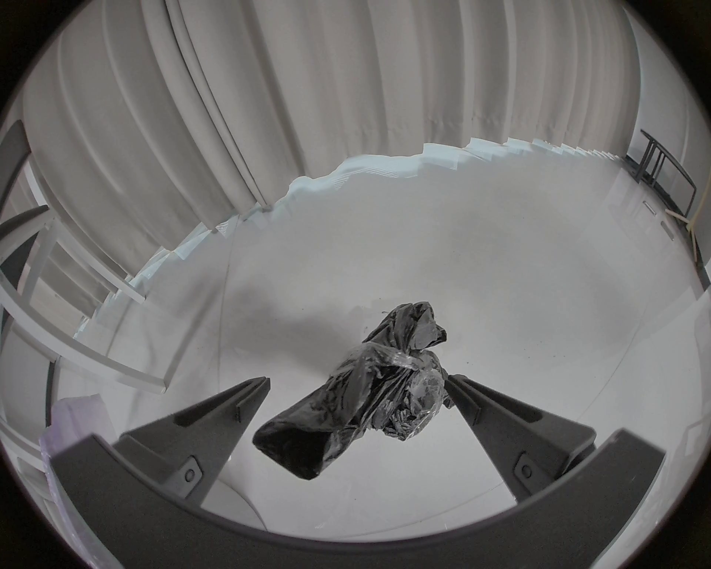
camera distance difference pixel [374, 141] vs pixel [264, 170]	8.7 centimeters
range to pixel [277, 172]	41.4 centimeters
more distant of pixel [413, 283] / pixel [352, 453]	pixel [413, 283]
